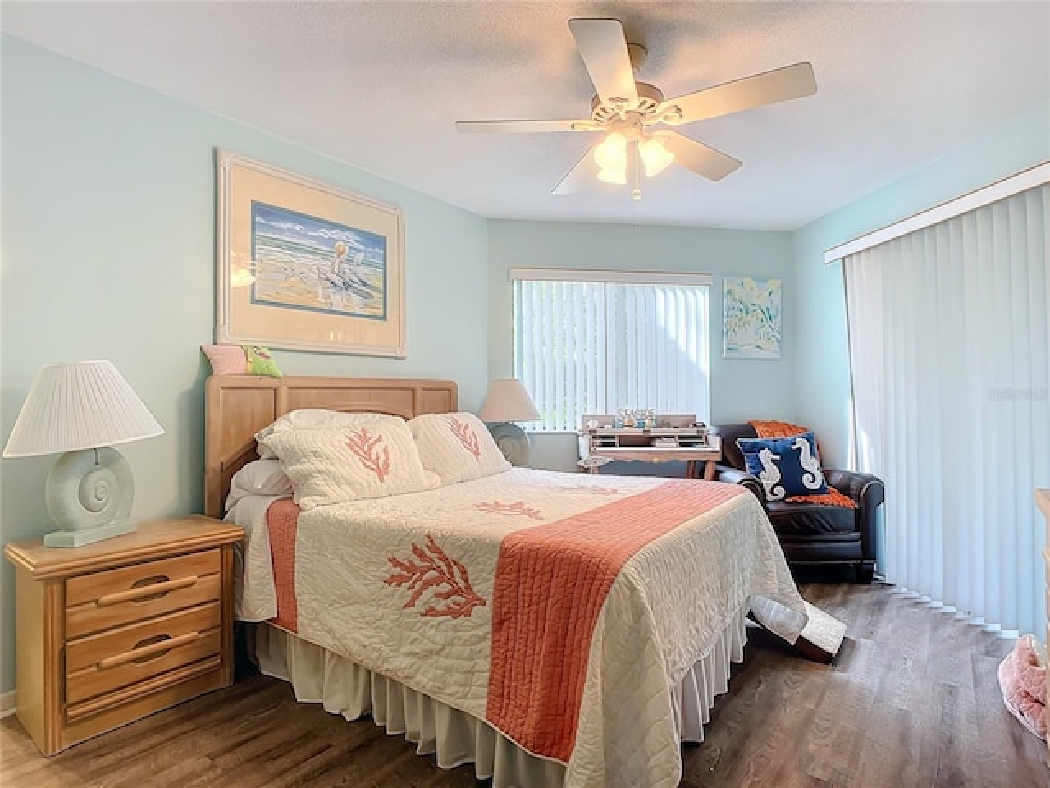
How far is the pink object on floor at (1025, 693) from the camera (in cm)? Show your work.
Edge pixels: (1029, 634), (1029, 732)
Actual size ≈ 35.0 cm
Size in pixels = 732 − 634 = 98 px
Focal length ≈ 570 px
Depth = focal length × actual size / size in pixels = 570 × 35.0 / 98 = 203.6 cm
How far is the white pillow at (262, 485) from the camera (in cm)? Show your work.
Edge pixels: (224, 506), (291, 489)
Actual size ≈ 29.2 cm
Size in pixels = √((291 − 224)² + (506 − 489)²) = 69 px
Depth = focal length × actual size / size in pixels = 570 × 29.2 / 69 = 241.2 cm
